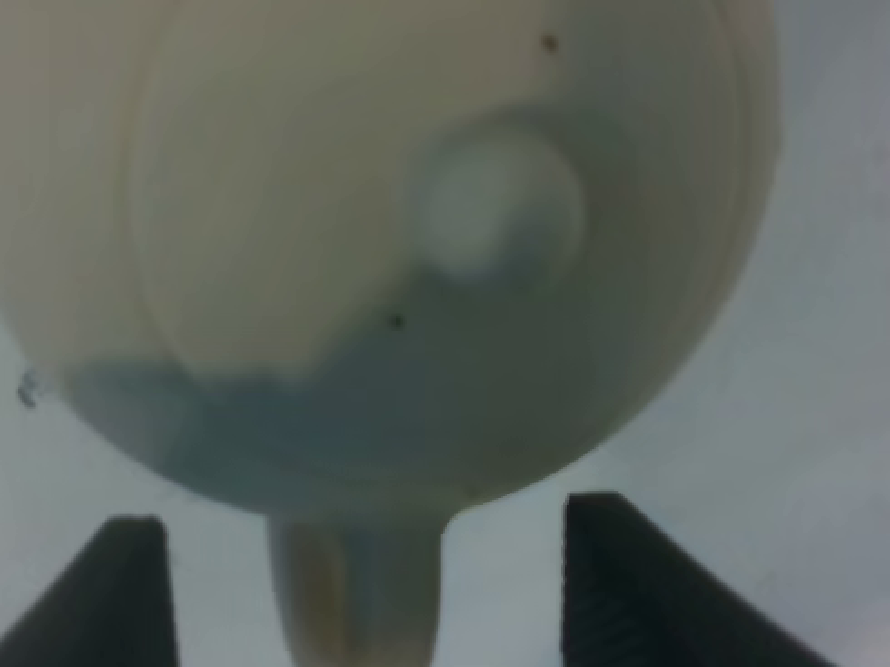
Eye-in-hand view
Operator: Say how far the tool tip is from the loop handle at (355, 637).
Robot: 0.066 m
